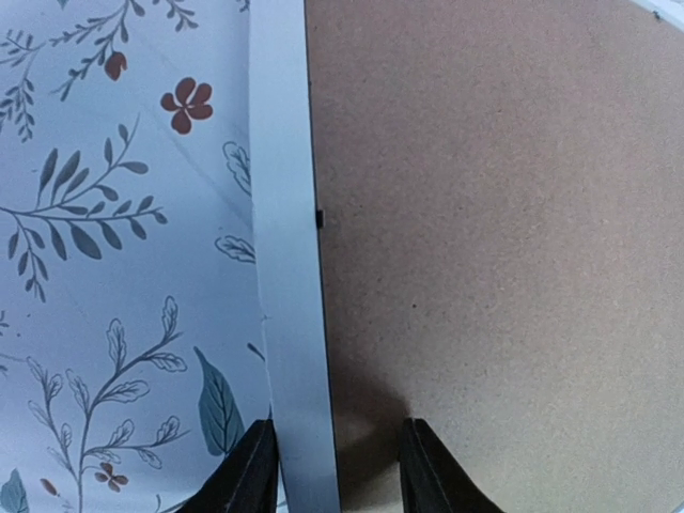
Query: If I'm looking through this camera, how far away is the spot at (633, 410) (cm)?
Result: ~11 centimetres
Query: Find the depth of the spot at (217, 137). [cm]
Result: ~10 centimetres
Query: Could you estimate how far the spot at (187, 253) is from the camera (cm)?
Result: ~10 centimetres
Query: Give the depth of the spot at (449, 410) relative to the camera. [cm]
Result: ~10 centimetres
